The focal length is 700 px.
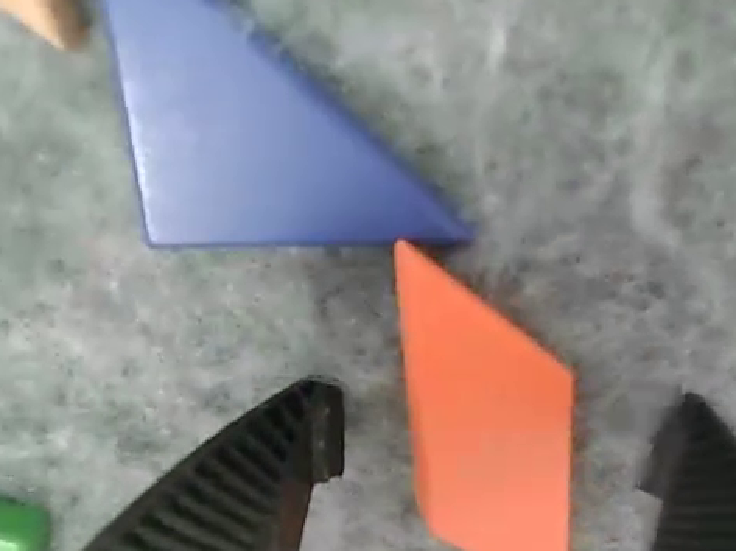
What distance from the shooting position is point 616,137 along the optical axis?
0.338ft

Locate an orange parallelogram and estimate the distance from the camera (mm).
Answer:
(484,416), 110 mm

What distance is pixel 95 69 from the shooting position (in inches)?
4.06

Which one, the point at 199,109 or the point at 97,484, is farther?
the point at 97,484

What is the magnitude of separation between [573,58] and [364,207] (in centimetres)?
3.7

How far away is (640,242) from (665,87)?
2.3 cm

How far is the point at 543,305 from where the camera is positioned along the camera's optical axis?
11.3 cm

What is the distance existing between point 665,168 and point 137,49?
77 millimetres

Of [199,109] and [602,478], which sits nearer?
[199,109]

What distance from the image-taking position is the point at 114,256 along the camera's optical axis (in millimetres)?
113

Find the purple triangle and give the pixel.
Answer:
(234, 143)

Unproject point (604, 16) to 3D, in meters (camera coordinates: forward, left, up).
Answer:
(0.097, -0.033, 0.036)

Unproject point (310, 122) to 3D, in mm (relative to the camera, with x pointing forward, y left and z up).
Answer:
(98, 8, 21)

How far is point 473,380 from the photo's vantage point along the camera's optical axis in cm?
10.8

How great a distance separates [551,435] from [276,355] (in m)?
0.047

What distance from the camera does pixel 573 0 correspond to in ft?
0.318

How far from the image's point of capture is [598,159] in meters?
0.104

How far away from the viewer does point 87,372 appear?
12.0 centimetres
